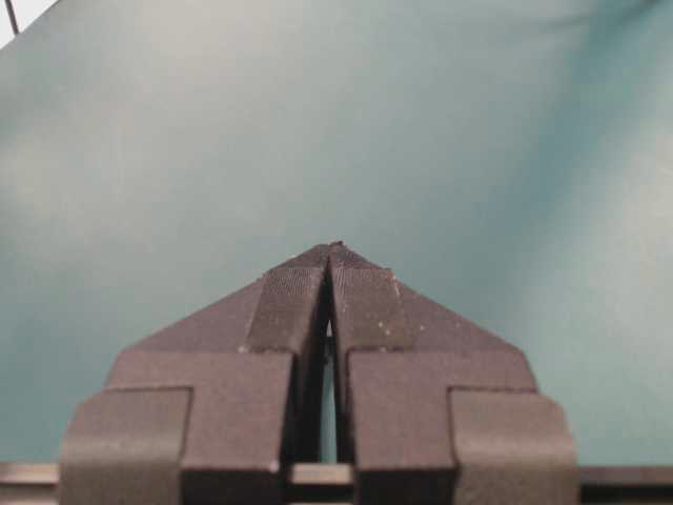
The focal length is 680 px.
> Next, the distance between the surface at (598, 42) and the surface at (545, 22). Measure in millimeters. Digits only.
25
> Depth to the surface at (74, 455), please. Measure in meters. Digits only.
0.067
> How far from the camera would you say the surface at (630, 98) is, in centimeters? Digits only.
28.7
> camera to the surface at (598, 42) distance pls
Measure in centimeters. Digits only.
30.5
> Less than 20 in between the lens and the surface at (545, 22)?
Yep
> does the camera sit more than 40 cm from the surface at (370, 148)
Nope
